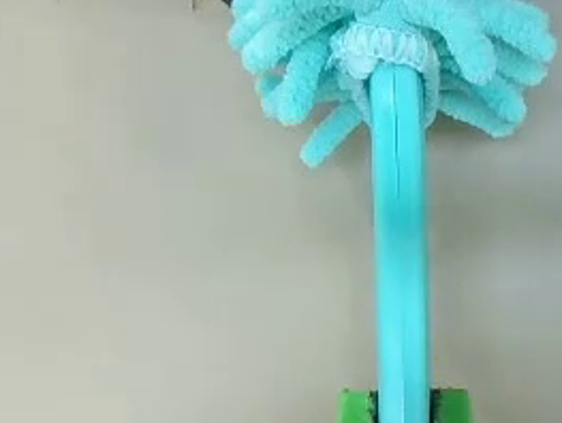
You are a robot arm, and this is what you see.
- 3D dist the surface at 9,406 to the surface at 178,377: 7 cm
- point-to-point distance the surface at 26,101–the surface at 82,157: 3 cm
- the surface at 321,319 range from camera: 24 cm
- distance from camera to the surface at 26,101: 27 cm
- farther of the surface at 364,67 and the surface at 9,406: the surface at 9,406
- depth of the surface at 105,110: 26 cm
